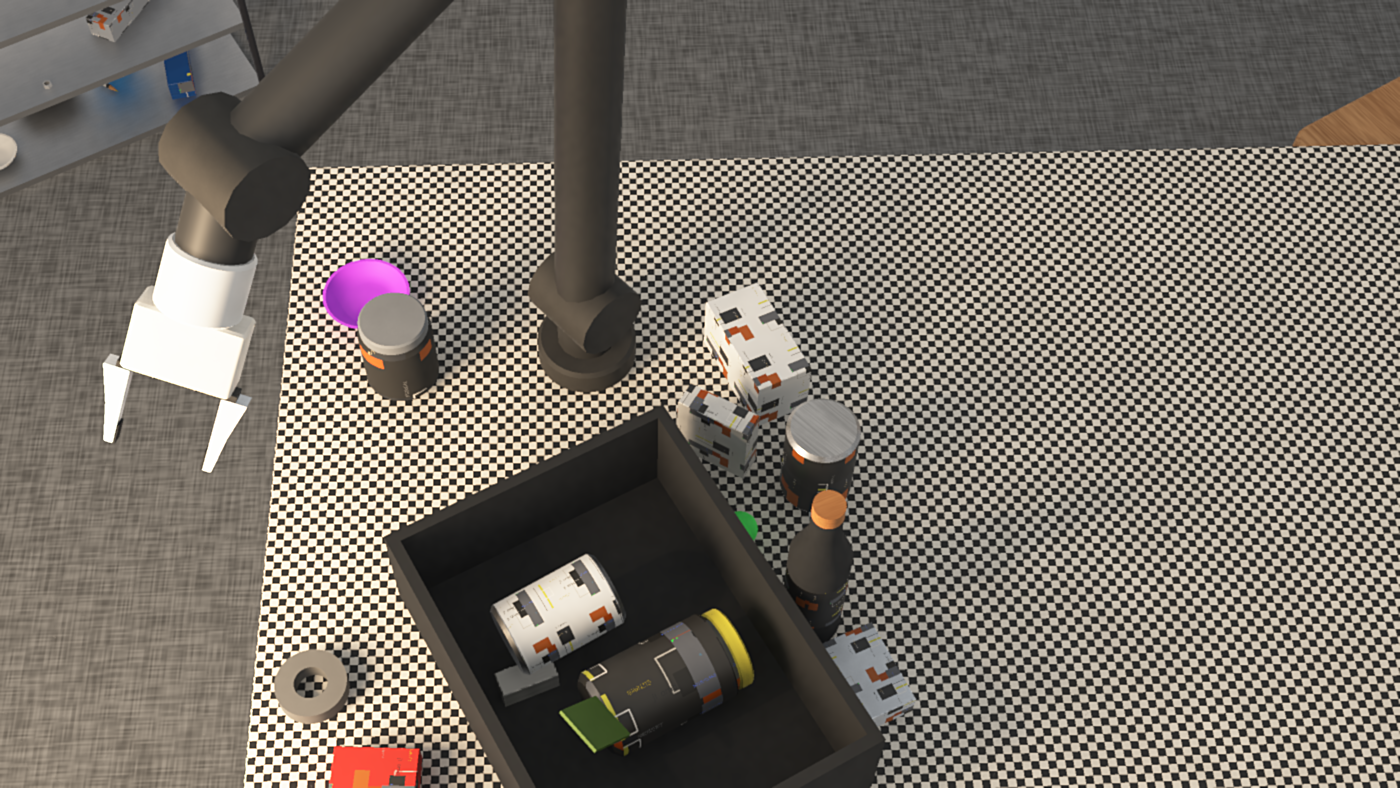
<question>What's the depth of the jar seen at (670,678) in this frame?</question>
<answer>162 centimeters.</answer>
<question>Can you tell how far the bowl seen at (360,288) is from the camera?</question>
<answer>195 centimeters.</answer>
<question>Distance from camera: which is greater, the spot at (626,683) or the spot at (1379,17)?</question>
<answer>The spot at (1379,17).</answer>
<question>what is distance of the spot at (938,273) to the camera</question>
<answer>198 centimeters.</answer>
<question>Camera-wise, the can seen at (818,451) or the spot at (357,108), which is closer?</question>
<answer>The can seen at (818,451).</answer>
<question>Of the two, the spot at (426,638) and the spot at (1279,225), which one is farther back?</question>
<answer>The spot at (1279,225).</answer>
